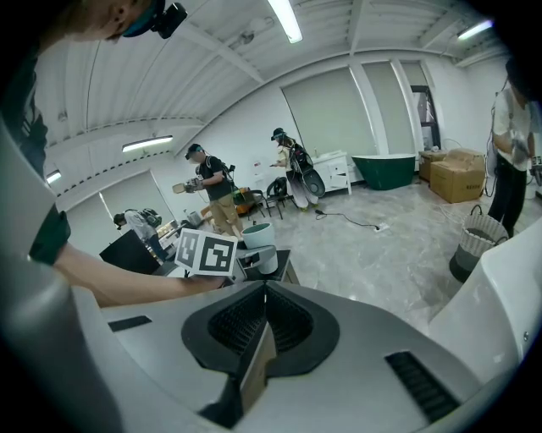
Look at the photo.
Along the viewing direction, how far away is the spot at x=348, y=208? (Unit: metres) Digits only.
1.80
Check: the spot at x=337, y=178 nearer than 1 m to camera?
nope
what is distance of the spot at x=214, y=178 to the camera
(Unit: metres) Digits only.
1.42
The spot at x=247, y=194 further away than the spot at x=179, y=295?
yep
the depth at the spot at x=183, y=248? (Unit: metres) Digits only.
0.19
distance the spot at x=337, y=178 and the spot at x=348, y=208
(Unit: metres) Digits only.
0.65
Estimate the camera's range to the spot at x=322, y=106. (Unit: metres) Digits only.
2.03
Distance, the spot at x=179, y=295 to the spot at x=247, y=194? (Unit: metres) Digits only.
2.55
